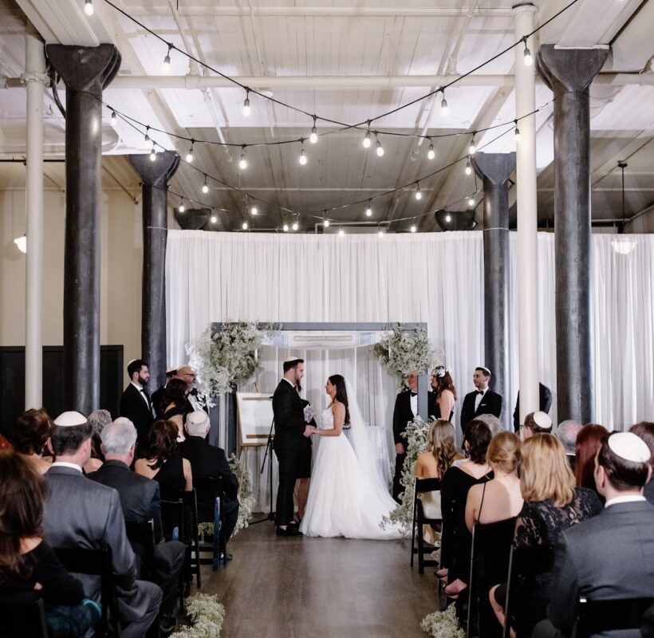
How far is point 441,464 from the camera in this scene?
19.6 feet

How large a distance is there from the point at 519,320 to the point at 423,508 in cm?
209

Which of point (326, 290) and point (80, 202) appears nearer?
point (80, 202)

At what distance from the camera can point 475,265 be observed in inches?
440

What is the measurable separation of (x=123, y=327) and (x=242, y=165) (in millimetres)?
5669

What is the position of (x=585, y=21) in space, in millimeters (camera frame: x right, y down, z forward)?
(2245, -2585, 6836)

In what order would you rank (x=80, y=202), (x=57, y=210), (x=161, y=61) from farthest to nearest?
(x=57, y=210) → (x=161, y=61) → (x=80, y=202)

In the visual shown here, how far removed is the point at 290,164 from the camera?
1324cm

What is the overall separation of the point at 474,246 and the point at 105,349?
6361 millimetres

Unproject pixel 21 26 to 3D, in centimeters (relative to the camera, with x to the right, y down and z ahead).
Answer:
(-284, -271, 729)

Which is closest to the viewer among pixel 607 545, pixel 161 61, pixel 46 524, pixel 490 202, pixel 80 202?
pixel 607 545

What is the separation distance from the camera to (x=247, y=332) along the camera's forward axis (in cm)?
911

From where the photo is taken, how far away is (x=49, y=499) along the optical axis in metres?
3.29

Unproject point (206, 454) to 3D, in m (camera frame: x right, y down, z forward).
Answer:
(-0.96, 1.08, 6.27)

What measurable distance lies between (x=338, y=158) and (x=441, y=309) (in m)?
3.29

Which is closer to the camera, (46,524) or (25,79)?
(46,524)

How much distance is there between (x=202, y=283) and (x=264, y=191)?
14.6 ft

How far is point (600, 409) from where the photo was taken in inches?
432

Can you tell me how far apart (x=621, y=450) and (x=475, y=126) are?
8136mm

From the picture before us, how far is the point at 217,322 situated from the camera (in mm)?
9477

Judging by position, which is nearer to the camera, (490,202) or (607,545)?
(607,545)

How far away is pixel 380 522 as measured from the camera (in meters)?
7.64

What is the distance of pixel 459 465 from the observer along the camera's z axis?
4980 mm
